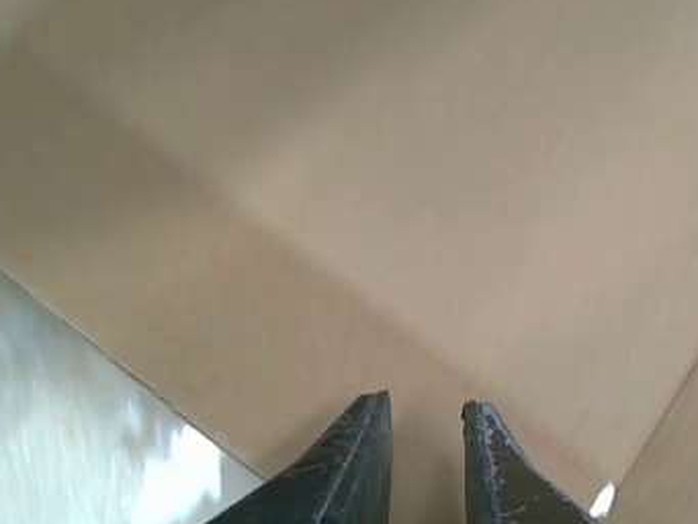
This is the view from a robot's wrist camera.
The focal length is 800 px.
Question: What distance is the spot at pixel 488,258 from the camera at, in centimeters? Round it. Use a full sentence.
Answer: The distance from the camera to the spot at pixel 488,258 is 19 cm.

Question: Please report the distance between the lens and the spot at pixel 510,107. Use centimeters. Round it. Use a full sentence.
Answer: The camera sees the spot at pixel 510,107 at a depth of 21 cm.

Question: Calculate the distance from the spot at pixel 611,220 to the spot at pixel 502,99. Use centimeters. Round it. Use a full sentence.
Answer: The segment joining the spot at pixel 611,220 and the spot at pixel 502,99 has a length of 4 cm.

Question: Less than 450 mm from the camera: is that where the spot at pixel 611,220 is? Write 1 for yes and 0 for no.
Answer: 1

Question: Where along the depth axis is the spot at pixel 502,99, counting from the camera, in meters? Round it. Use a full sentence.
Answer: The distance from the camera to the spot at pixel 502,99 is 0.21 m.

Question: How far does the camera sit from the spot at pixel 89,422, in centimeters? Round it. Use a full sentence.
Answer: Measured from the camera, the spot at pixel 89,422 is 18 cm away.

